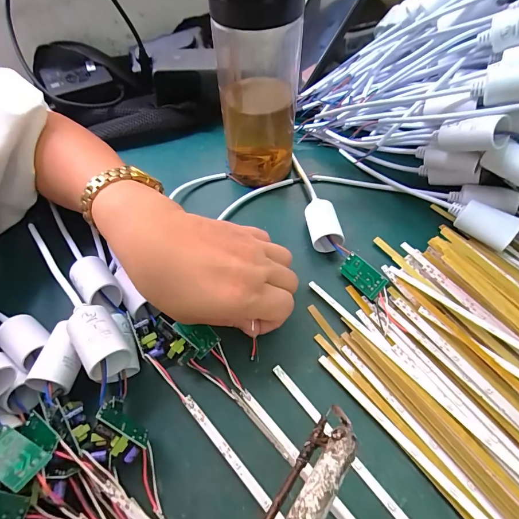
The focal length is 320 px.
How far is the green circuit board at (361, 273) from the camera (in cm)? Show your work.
Opposite edges: (343, 261), (380, 292)
Actual span: about 4.1 cm
Apparent span = sqrt((380 - 343)^2 + (292 - 261)^2) = 48 px
Depth = focal length * actual span / apparent span = 320 * 4.1 / 48 = 27.3 cm
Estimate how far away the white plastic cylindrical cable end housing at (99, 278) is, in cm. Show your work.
Opposite edges: (83, 256), (115, 307)
Actual span: about 4.8 cm
Apparent span = sqrt((115 - 83)^2 + (307 - 256)^2) = 60 px
Depth = focal length * actual span / apparent span = 320 * 4.8 / 60 = 25.6 cm
